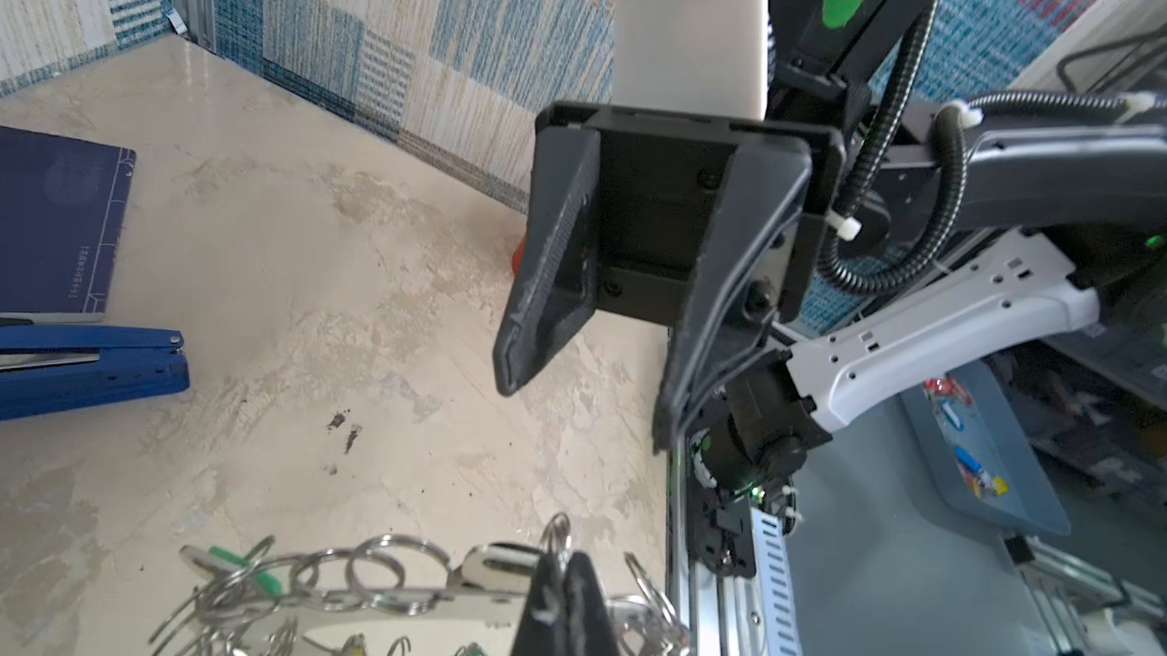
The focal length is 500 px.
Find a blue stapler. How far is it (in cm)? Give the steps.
Position in the image: (17, 366)
Edges: (22, 320), (37, 413)
Size in pixels = sqrt((37 - 22)**2 + (413 - 320)**2) = 94 px
Actual size ~ 5.9 cm
Distance = focal length * actual size / size in pixels = 500 * 5.9 / 94 = 31.4 cm
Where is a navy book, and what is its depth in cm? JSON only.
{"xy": [2, 203], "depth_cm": 38.6}
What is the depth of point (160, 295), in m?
0.407
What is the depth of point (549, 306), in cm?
14.1
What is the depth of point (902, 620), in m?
0.513
